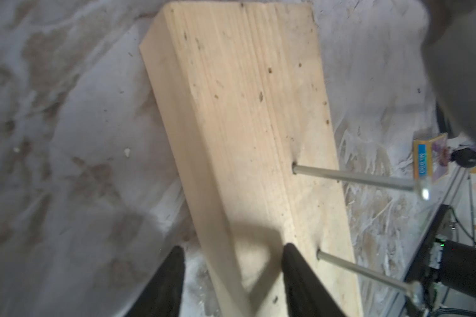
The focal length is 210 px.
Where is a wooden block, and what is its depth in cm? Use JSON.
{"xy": [233, 63], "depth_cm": 8.3}
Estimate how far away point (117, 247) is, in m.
0.10
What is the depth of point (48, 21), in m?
0.08
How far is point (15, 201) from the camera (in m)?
0.08
